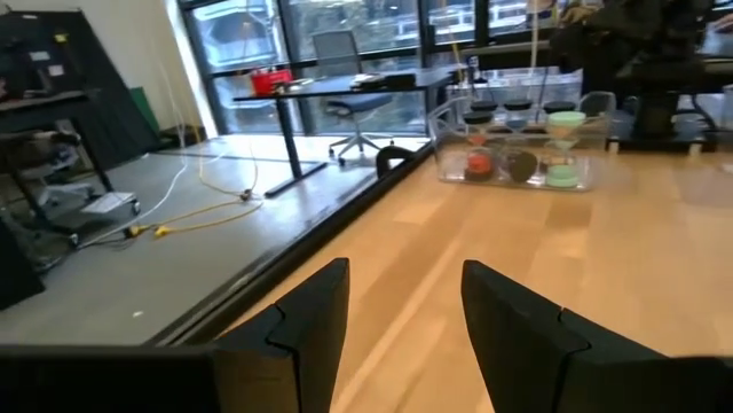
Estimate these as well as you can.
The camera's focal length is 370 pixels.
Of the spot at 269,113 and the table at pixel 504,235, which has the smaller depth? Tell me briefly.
Looks like the table at pixel 504,235.
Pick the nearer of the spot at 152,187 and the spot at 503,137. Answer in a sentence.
Pretty sure it's the spot at 503,137.
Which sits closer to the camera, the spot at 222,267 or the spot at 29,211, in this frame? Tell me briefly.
Should be the spot at 222,267.
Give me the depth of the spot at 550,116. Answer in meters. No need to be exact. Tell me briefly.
Depth: 0.5 m.
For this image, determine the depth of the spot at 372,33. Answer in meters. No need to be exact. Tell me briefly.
About 3.7 m.
